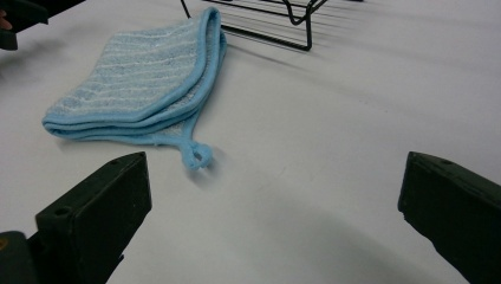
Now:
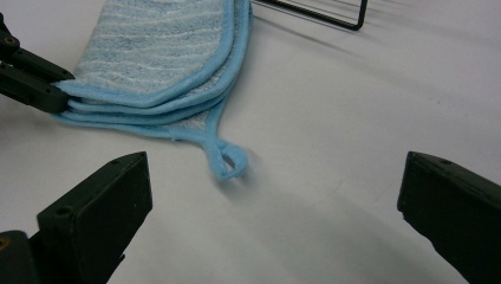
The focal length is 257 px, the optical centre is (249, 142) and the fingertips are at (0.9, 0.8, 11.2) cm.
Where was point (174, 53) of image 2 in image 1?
[157, 75]
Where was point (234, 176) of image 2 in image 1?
[200, 167]
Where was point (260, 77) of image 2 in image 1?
[229, 92]
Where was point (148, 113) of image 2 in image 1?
[136, 125]
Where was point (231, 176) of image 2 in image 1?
[197, 167]
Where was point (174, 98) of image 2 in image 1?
[157, 112]
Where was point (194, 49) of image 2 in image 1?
[173, 71]
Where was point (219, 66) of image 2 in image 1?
[193, 85]
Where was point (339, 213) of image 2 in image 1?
[281, 192]
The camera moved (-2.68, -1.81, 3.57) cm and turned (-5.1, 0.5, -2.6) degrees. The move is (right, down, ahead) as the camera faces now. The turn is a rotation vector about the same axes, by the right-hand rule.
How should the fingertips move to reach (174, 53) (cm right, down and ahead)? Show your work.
In image 1: (157, 75)
Lens distortion: small
Corrected for the turn = (157, 75) rotated by (5.1, -0.5, 2.6) degrees = (156, 45)
Shift in x = 156 - 174 = -18 px
Pixels from centre = 156 - 249 = -93 px
Depth = (focal length × move right - pixels from centre × move ahead) / shift = (257 × (-2.68) - (-93) × 3.57) / (-18) = (-688.76 - (-332.01)) / (-18) = -356.75 / (-18) = 19.8 cm
Right of the camera = (x - centre x) × depth / focal length = (174 - 249) × 19.8 / 257 = -5.8 cm
Down from the camera = (y - centre y) × depth / focal length = (53 - 142) × 19.8 / 257 = -6.9 cm
Offset = (right, down, depth) - fingertips = (-5.8, -6.9, 19.8) - (0.9, 0.8, 11.2) = (-6.7, -7.7, 8.6) cm
Between the fingers? no
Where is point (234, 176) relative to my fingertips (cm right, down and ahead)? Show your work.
In image 1: (200, 167)
Lens distortion: small
Corrected for the turn = (200, 167) rotated by (5.1, -0.5, 2.6) degrees = (197, 142)
Shift in x = 197 - 234 = -37 px
Pixels from centre = 197 - 249 = -52 px
Depth = (focal length × move right - pixels from centre × move ahead) / shift = (257 × (-2.68) - (-52) × 3.57) / (-37) = (-688.76 - (-185.64)) / (-37) = -503.12 / (-37) = 13.6 cm
Right of the camera = (x - centre x) × depth / focal length = (234 - 249) × 13.6 / 257 = -0.8 cm
Down from the camera = (y - centre y) × depth / focal length = (176 - 142) × 13.6 / 257 = 1.8 cm
Offset = (right, down, depth) - fingertips = (-0.8, 1.8, 13.6) - (0.9, 0.8, 11.2) = (-1.7, 1.0, 2.4) cm
Between the fingers? no
